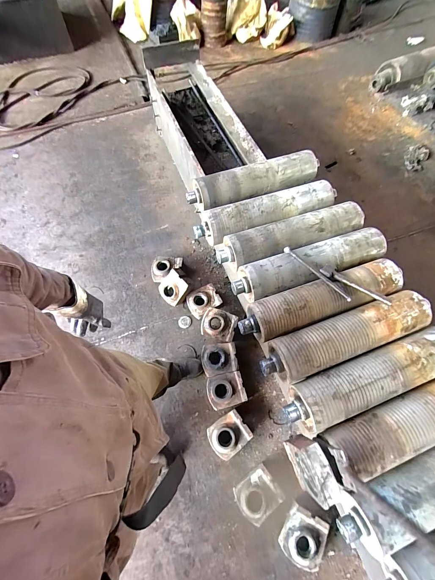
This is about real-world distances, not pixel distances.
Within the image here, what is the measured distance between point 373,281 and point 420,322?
0.212m

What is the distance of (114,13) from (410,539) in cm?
326.2

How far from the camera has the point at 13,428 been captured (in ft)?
0.578

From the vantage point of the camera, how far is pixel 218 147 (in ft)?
5.624

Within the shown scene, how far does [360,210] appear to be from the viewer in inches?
44.82

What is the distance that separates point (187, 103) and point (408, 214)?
5.592ft

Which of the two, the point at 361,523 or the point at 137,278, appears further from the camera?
the point at 137,278

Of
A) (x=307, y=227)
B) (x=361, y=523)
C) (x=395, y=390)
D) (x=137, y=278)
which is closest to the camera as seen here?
(x=361, y=523)

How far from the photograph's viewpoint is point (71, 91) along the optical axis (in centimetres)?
193.1

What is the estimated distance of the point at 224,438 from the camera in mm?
1246

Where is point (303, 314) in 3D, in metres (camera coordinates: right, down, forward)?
(0.312, 0.090, 0.951)

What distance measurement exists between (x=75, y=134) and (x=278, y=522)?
2667 millimetres

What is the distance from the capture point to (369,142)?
2.231 metres

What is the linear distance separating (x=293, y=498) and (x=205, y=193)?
1447 mm

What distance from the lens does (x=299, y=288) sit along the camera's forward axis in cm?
101.5

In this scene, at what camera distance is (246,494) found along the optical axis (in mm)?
1176

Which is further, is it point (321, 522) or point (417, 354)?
point (321, 522)

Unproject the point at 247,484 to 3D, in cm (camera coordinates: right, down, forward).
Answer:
(13.8, 89.7, 121.0)

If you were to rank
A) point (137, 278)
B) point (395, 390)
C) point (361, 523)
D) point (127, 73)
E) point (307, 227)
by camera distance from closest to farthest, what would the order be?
point (361, 523) < point (395, 390) < point (307, 227) < point (137, 278) < point (127, 73)

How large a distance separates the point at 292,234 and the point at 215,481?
1.193m

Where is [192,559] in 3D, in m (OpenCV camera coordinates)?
(-0.108, 1.158, 1.123)

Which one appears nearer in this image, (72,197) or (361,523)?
(361,523)

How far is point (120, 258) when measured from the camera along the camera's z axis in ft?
5.435
